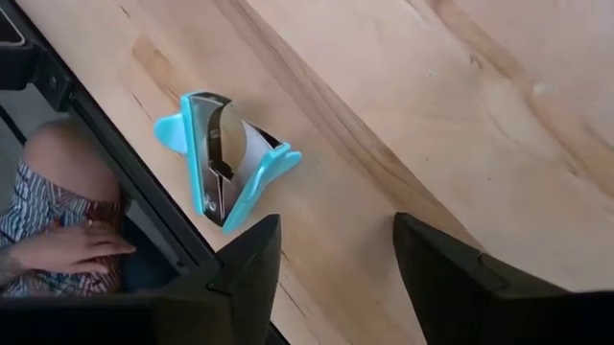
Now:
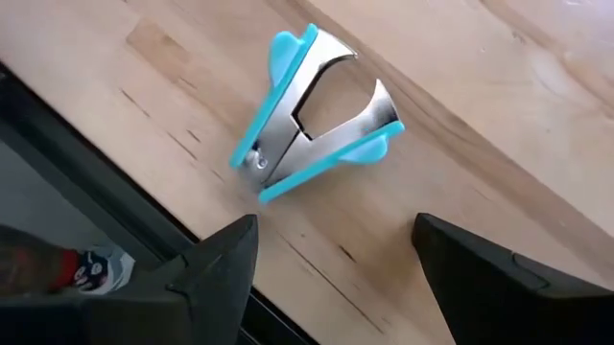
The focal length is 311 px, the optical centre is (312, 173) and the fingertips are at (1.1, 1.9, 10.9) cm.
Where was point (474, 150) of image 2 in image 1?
[402, 184]
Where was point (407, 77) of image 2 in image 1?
[343, 101]
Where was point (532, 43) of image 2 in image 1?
[493, 71]
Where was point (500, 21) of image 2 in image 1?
[457, 41]
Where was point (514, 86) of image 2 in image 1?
[459, 123]
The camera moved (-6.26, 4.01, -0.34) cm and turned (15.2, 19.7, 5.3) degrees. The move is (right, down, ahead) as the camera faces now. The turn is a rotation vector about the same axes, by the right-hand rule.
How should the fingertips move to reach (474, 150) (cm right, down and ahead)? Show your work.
Match in image 1: (402, 184)
Lens distortion: small
With the camera's turn undone = (402, 184) rotated by (-15.2, -19.7, -5.3) degrees = (298, 264)
Disparity in x = 298 − 474 = -176 px
Pixels from centre = 298 − 312 = -14 px
Depth = (focal length × move right − pixels from centre × move ahead) ÷ disparity = (311 × (-6.26) − (-14) × (-0.34)) ÷ (-176) = (-1946.86 − 4.76) ÷ (-176) = -1951.62 ÷ (-176) = 11.1 cm
Right of the camera = (x − centre x) × depth ÷ focal length = (474 − 312) × 11.1 ÷ 311 = 5.8 cm
Down from the camera = (y − centre y) × depth ÷ focal length = (150 − 173) × 11.1 ÷ 311 = -0.8 cm
From the fingertips = (right, down, depth) − fingertips = (5.8, -0.8, 11.1) − (1.1, 1.9, 10.9) = (4.7, -2.7, 0.2) cm
Is that point where the fingertips would close? no
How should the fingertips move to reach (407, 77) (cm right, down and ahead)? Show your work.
Match in image 1: (343, 101)
Lens distortion: small
With the camera's turn undone = (343, 101) rotated by (-15.2, -19.7, -5.3) degrees = (231, 187)
Disparity in x = 231 − 407 = -176 px
Pixels from centre = 231 − 312 = -81 px
Depth = (focal length × move right − pixels from centre × move ahead) ÷ disparity = (311 × (-6.26) − (-81) × (-0.34)) ÷ (-176) = (-1946.86 − 27.54) ÷ (-176) = -1974.4 ÷ (-176) = 11.2 cm
Right of the camera = (x − centre x) × depth ÷ focal length = (407 − 312) × 11.2 ÷ 311 = 3.4 cm
Down from the camera = (y − centre y) × depth ÷ focal length = (77 − 173) × 11.2 ÷ 311 = -3.5 cm
From the fingertips = (right, down, depth) − fingertips = (3.4, -3.5, 11.2) − (1.1, 1.9, 10.9) = (2.3, -5.4, 0.3) cm
Is that point where the fingertips would close? no
